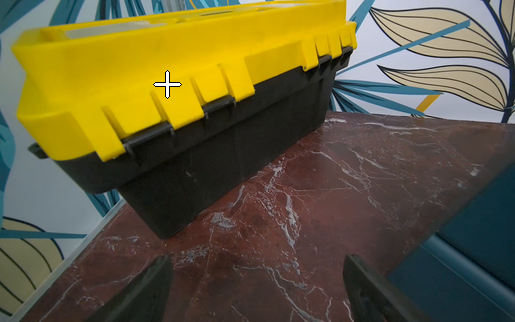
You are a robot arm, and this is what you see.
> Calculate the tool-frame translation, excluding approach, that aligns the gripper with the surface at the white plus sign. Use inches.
left by 2; up by 3
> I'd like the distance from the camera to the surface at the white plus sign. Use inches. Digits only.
5
